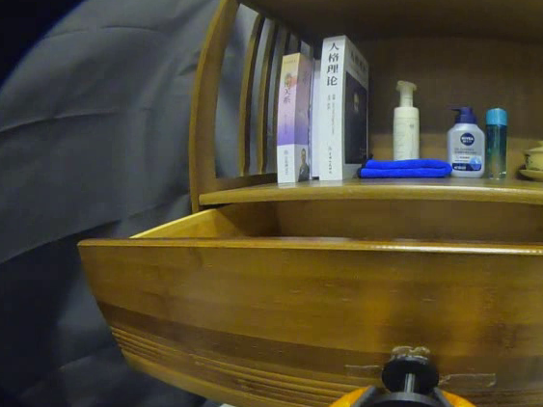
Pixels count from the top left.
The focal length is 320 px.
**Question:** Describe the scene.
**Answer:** A wooden cabinet has a shelf holding books, bottles and a folded cloth, with a drawer pulled open below it. Part of a gripper shows at the bottom edge, and dark grey fabric hangs on the left.

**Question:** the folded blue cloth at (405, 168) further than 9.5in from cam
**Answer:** Yep.

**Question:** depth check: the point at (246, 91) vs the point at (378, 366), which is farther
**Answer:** The point at (246, 91).

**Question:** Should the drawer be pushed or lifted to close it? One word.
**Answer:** Pushed

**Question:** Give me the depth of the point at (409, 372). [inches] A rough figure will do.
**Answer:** 4in.

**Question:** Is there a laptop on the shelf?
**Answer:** No, there's no laptop.

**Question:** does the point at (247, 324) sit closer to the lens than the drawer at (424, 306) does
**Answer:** Nope.

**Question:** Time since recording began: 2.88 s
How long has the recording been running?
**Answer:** The recording has been running for 2.88 s.

